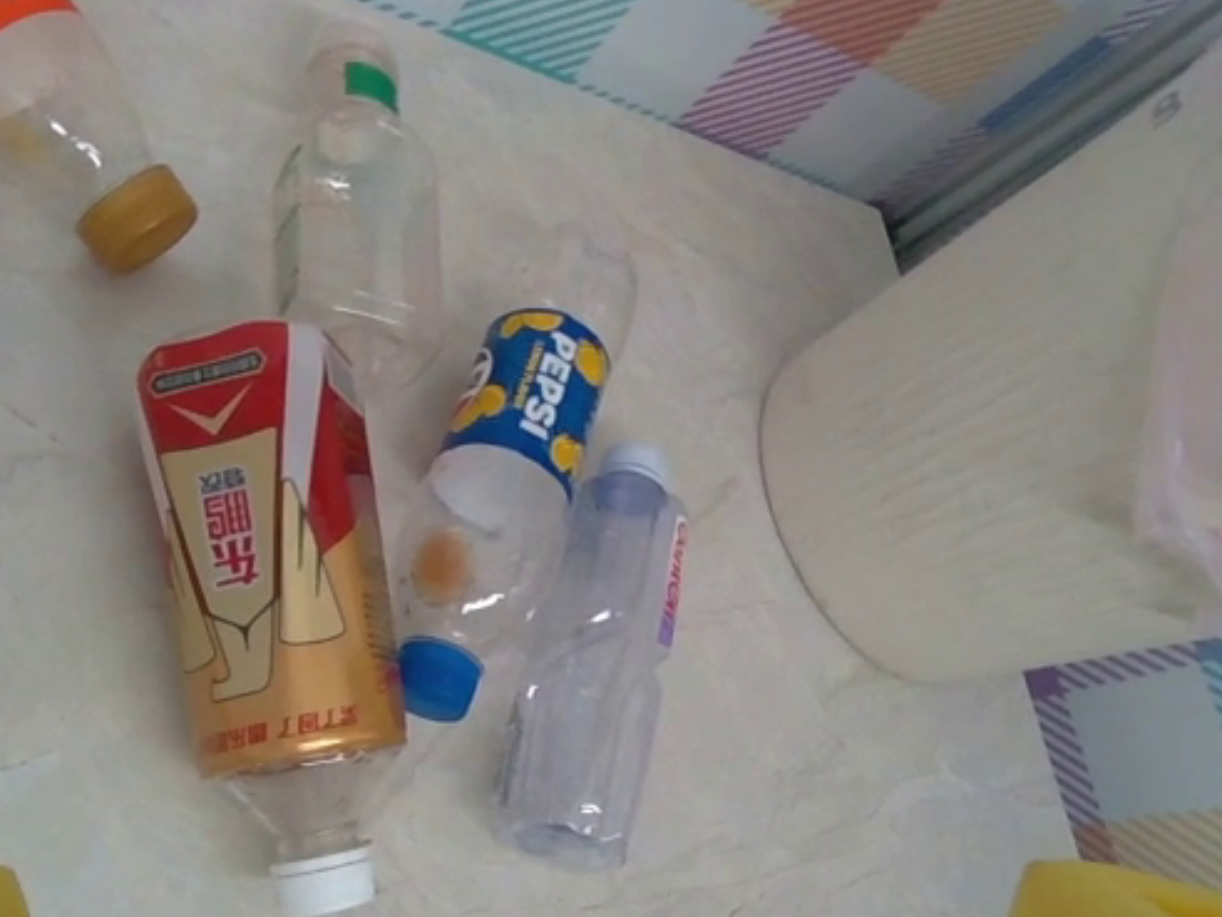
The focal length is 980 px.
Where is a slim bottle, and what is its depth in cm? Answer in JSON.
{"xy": [592, 672], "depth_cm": 36.0}
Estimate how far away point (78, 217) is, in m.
0.340
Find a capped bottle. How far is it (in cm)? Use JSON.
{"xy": [351, 197], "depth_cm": 37.9}
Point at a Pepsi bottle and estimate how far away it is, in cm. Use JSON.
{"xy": [525, 408], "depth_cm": 37.7}
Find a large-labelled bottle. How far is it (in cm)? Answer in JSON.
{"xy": [264, 570], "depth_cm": 28.7}
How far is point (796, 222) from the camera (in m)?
0.661
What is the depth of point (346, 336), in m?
0.361
